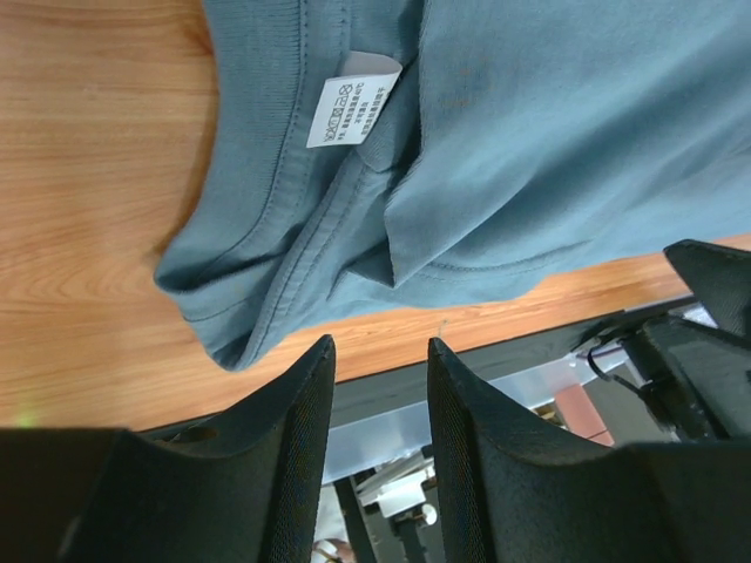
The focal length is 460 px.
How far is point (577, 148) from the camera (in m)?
0.164
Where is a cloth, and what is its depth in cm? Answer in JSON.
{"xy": [552, 137], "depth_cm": 15.0}
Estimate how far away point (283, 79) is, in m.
0.106
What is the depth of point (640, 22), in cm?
12.1
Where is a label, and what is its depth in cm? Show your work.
Position in the image: (353, 96)
Edges: (329, 144), (374, 54)
Apparent span = sqrt((374 - 329)**2 + (144 - 54)**2) = 101 px
Real span ~ 2.5 cm
Depth = focal length * real span / apparent span = 460 * 2.5 / 101 = 11.4 cm
